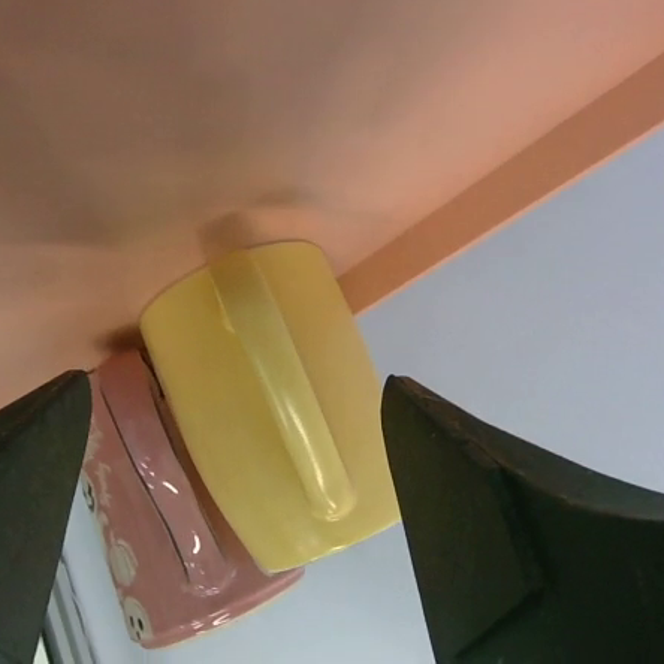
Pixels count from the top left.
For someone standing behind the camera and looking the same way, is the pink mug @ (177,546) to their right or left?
Left.
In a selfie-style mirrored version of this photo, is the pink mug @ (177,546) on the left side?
No.
